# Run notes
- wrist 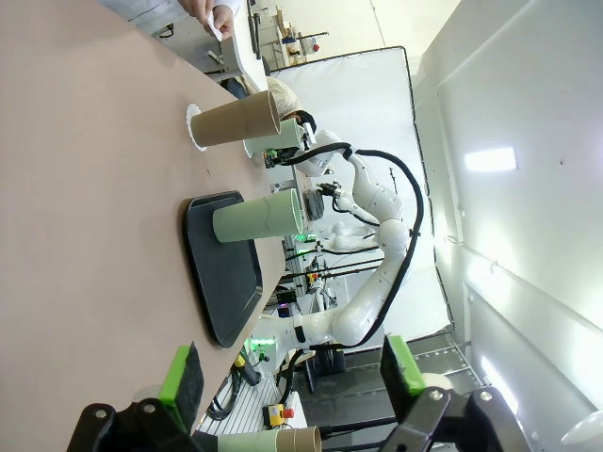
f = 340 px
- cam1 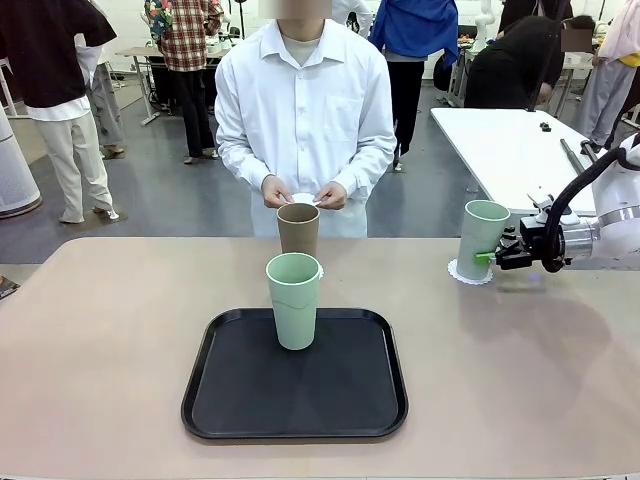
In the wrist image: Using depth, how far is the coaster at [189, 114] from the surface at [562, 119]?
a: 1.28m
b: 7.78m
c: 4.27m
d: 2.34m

d

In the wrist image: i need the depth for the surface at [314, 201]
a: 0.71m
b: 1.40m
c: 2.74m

c

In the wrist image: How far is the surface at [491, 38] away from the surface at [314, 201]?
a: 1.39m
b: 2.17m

b

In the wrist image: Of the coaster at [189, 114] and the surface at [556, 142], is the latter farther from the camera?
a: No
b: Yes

b

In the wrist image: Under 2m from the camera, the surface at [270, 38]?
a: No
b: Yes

a

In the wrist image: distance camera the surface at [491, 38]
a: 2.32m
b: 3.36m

a

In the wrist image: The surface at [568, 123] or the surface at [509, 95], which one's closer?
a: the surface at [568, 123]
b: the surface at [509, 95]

a

